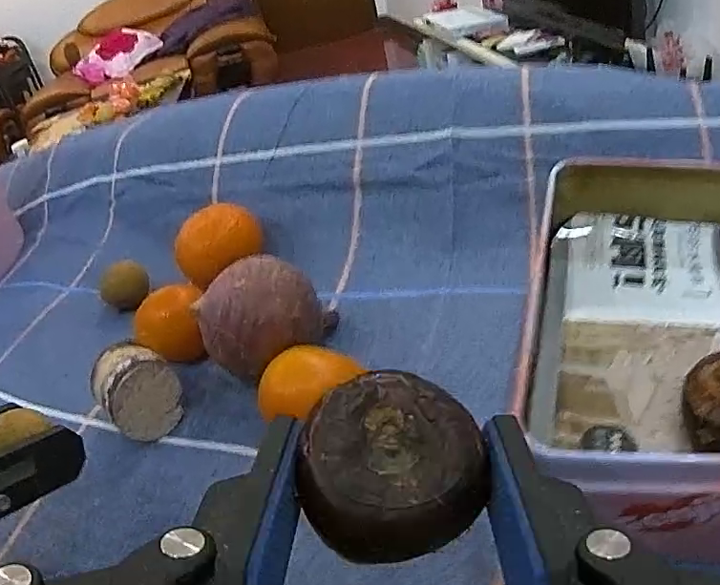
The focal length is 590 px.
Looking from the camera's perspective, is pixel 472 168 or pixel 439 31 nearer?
pixel 472 168

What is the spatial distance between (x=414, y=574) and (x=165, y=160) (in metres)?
0.295

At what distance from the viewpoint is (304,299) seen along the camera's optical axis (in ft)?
0.711

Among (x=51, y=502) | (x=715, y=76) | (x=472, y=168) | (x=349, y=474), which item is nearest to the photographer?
(x=349, y=474)

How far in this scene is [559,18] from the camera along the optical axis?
5.207ft

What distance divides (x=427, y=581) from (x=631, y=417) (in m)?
0.087

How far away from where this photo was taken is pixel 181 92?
211.0 cm

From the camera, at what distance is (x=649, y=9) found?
4.325 feet

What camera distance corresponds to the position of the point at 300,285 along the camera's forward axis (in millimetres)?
218

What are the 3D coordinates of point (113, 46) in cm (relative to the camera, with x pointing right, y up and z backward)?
(-149.6, 146.1, -307.6)

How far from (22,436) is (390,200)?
204 mm

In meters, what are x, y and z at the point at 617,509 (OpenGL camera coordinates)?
(0.063, -0.054, -0.127)

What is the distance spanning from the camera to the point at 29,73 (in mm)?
3420

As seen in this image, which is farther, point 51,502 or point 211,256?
point 211,256

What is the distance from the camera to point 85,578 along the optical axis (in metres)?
0.072

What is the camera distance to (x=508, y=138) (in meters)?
0.279

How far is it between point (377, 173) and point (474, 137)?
5.3 cm

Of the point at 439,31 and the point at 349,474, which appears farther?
the point at 439,31

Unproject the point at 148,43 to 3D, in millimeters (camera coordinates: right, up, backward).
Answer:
(-1270, 1465, -3100)

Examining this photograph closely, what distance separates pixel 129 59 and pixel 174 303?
10.889 ft

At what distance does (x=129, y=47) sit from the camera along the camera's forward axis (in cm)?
306.5

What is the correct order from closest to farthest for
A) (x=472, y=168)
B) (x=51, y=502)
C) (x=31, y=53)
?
(x=51, y=502), (x=472, y=168), (x=31, y=53)

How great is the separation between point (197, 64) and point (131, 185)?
2967mm
